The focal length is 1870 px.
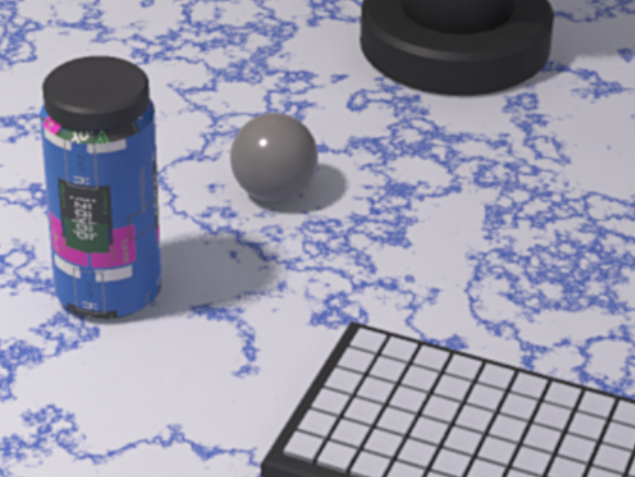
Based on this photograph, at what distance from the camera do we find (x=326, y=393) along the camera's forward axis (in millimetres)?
1029

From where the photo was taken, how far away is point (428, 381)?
1.039 m

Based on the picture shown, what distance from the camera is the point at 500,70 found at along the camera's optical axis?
1296 millimetres

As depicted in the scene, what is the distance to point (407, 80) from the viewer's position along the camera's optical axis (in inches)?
51.43

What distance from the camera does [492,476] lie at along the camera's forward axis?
98.1cm

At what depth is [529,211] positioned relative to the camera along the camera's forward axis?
1.199 meters

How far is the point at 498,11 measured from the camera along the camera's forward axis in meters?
1.306

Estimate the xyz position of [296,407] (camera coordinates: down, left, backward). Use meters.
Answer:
(0.093, 0.012, -1.027)

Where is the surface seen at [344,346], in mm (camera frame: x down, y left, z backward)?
(62, -16, -1066)

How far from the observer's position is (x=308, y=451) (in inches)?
39.06

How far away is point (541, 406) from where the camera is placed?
1025 millimetres
